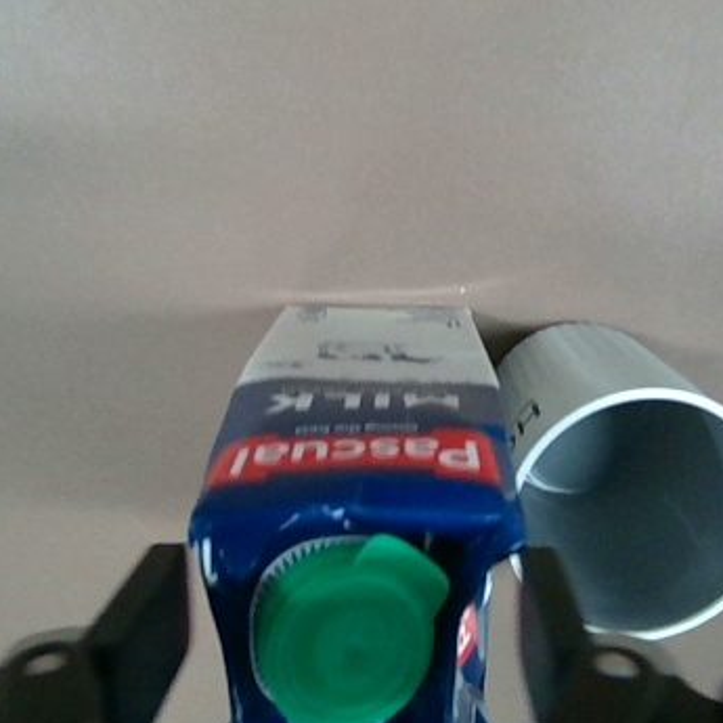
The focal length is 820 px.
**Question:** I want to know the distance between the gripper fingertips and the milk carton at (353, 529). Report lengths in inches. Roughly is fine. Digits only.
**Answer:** 1

